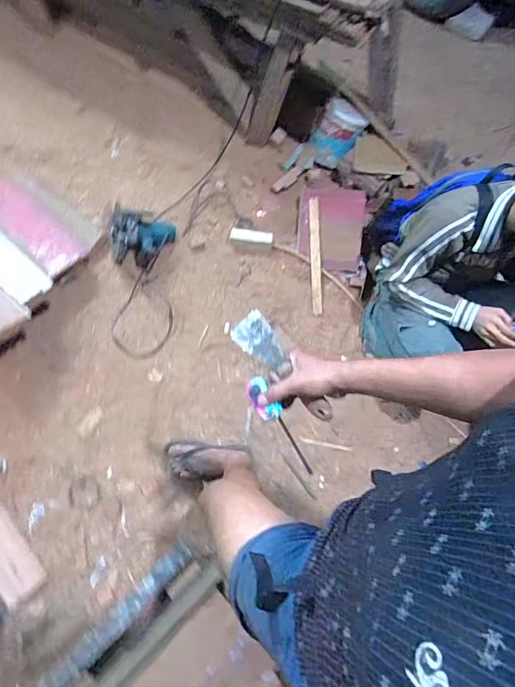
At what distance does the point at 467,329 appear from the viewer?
1144 mm

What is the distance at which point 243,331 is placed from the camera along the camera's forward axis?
25.32 inches

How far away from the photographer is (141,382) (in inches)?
56.01

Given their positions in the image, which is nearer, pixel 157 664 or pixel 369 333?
pixel 157 664

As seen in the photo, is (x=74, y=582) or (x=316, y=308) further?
(x=316, y=308)

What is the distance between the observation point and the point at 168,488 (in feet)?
4.324

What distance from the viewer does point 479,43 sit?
2.073 m

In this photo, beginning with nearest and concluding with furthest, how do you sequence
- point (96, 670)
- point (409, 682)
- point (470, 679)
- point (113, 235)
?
point (470, 679) < point (409, 682) < point (96, 670) < point (113, 235)

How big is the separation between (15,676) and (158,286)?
1.152 m

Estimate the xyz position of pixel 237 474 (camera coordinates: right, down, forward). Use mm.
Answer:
(-55, 337, 1149)

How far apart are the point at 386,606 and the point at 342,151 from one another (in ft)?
5.124

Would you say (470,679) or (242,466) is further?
(242,466)

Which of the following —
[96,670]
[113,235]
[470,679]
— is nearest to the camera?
[470,679]

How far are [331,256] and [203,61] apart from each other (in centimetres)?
83.7

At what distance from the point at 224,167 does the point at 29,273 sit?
0.781 metres

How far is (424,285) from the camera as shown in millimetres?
1176

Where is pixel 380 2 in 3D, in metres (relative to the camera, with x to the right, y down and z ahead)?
(0.327, -0.907, 1.057)

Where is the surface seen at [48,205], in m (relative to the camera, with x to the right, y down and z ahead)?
(-0.727, -0.483, 1.420)

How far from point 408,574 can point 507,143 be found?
89.98 inches

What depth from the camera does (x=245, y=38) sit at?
133.5cm

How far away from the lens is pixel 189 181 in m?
1.690

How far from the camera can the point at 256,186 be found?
5.197 ft

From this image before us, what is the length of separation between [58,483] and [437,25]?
2674mm
